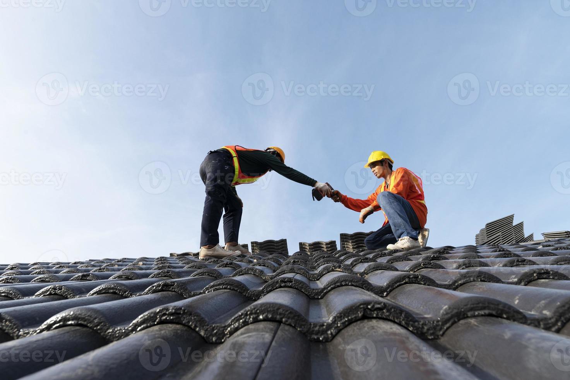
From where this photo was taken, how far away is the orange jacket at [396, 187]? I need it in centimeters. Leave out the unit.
360.0
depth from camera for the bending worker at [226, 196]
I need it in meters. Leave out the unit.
3.828
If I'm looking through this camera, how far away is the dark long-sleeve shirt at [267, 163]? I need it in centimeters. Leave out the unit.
367.5
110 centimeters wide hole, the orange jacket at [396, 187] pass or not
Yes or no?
Yes.
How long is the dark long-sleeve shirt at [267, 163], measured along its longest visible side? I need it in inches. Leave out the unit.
31.9
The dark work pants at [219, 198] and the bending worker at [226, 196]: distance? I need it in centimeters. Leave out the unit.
35.8
